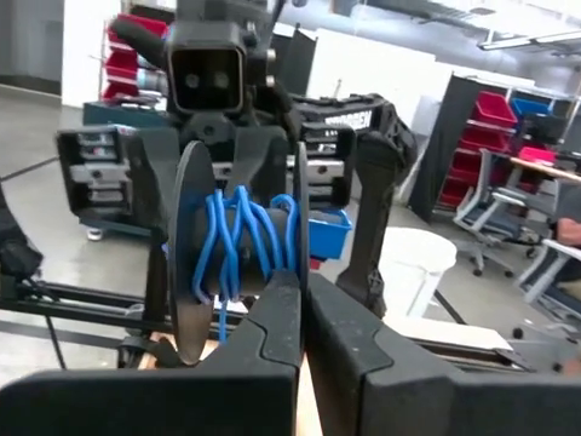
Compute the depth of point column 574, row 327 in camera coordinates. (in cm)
roughly 199.0 cm
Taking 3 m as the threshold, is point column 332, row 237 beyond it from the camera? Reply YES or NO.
NO
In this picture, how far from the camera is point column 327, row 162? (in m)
roughly 0.267 m
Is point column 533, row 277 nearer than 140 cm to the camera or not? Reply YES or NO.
NO
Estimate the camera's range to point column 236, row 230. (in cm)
roughly 12.0 cm
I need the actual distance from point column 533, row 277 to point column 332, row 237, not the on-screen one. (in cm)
roughly 112.1 cm
